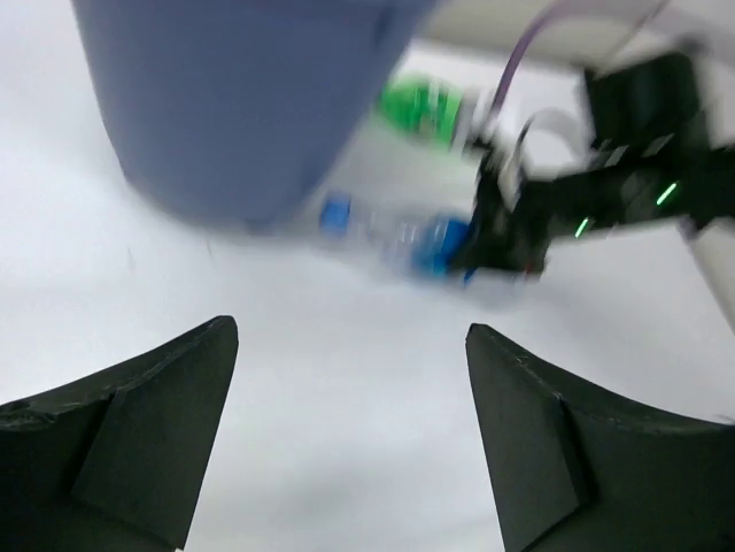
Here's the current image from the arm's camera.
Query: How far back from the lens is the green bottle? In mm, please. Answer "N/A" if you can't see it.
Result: About 537 mm
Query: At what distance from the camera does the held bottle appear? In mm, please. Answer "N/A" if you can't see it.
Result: About 495 mm
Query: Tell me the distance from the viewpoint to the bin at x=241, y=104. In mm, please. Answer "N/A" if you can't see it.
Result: About 263 mm
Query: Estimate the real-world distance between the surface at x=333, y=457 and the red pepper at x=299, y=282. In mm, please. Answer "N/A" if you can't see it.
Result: N/A
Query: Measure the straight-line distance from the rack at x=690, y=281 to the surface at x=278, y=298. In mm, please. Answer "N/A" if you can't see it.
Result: N/A
